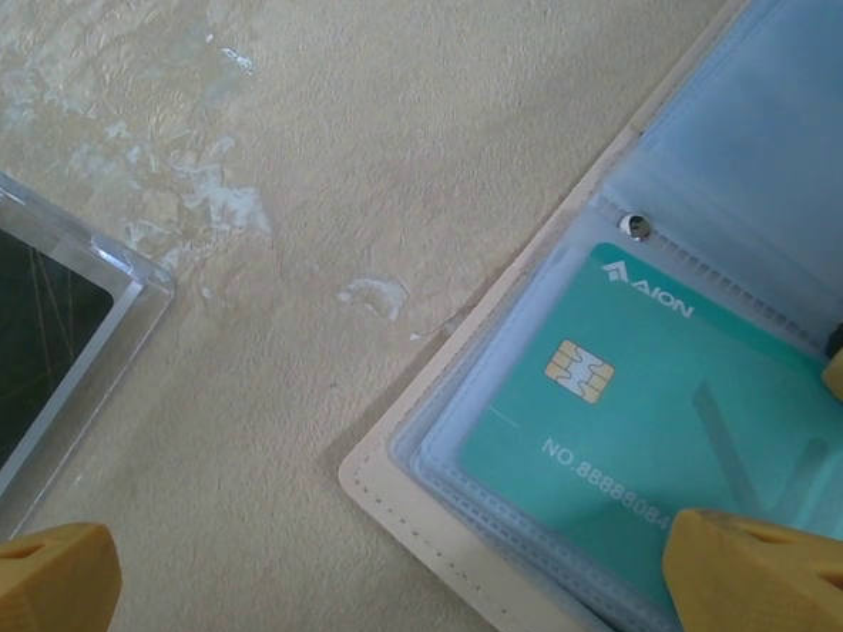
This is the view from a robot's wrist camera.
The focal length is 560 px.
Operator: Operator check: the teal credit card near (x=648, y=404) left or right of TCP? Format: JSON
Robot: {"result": "right"}
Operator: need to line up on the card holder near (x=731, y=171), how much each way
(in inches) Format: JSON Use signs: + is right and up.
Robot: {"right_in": 2.9, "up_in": 2.1}
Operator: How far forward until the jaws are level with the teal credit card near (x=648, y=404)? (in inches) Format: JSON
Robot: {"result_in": 0.7}
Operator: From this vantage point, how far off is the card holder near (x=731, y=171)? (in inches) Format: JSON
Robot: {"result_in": 4.6}
